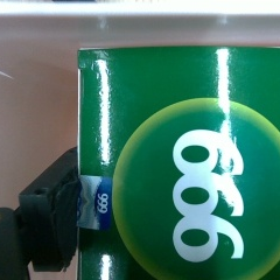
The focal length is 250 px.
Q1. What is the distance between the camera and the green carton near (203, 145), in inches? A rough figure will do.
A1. 3 inches

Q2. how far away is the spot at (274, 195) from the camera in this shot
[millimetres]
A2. 70 millimetres

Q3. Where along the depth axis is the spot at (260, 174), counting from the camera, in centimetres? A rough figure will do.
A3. 7 centimetres

